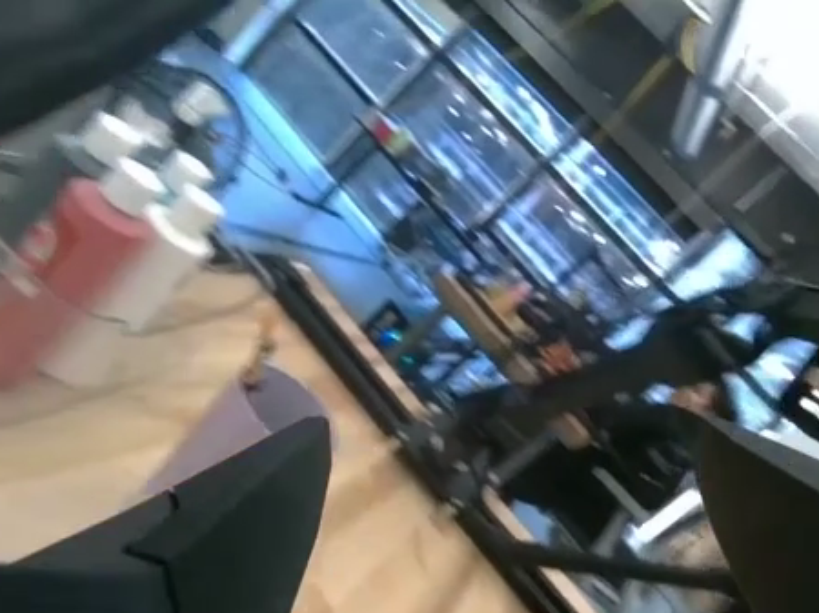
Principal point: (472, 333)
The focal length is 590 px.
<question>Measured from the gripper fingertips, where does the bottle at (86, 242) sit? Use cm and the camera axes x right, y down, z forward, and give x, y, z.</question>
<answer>[-22.6, -7.0, 21.9]</answer>
